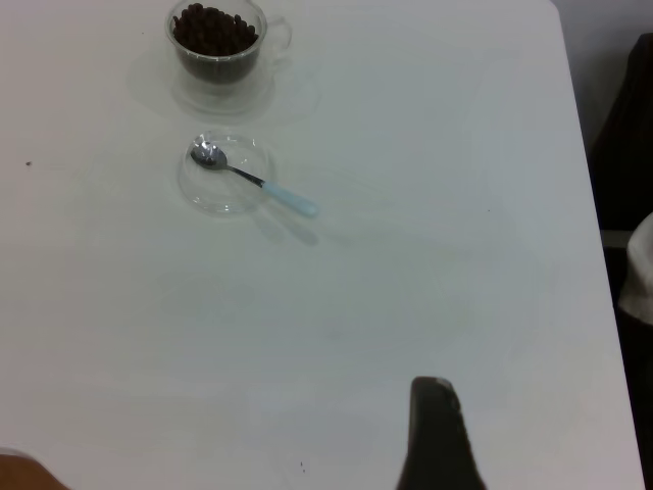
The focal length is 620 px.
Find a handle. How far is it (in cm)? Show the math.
Position in the image: (307, 208)
Edge pixels: (262, 185), (317, 213)
Size in pixels = sqrt((317 - 262)**2 + (213 - 185)**2) = 62 px
True size ~ 5.5 cm
Distance = focal length * true size / size in pixels = 620 * 5.5 / 62 = 55.0 cm
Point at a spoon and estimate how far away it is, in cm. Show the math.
Position in the image: (207, 155)
Edge pixels: (193, 147), (312, 217)
Size in pixels = sqrt((312 - 193)**2 + (217 - 147)**2) = 138 px
True size ~ 12.5 cm
Distance = focal length * true size / size in pixels = 620 * 12.5 / 138 = 56.2 cm
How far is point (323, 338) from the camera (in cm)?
49.2
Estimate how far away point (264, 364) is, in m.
0.476
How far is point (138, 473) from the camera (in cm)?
43.0
